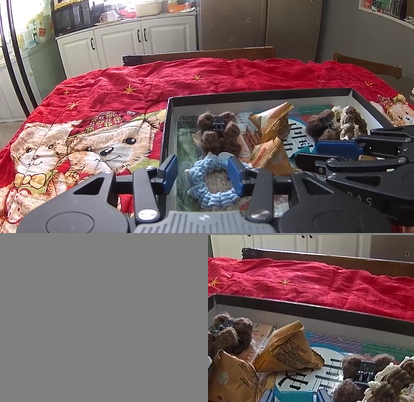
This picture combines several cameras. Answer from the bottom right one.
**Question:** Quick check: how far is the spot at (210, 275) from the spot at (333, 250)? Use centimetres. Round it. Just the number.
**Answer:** 129

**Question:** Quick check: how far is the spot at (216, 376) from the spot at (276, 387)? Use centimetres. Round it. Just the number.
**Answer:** 5

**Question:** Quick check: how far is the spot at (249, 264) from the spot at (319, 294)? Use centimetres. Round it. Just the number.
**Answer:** 20

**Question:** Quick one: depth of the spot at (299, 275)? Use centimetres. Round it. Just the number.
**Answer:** 41

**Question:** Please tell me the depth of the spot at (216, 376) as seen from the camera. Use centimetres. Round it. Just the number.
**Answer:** 16

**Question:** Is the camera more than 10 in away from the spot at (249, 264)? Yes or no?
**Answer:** Yes.

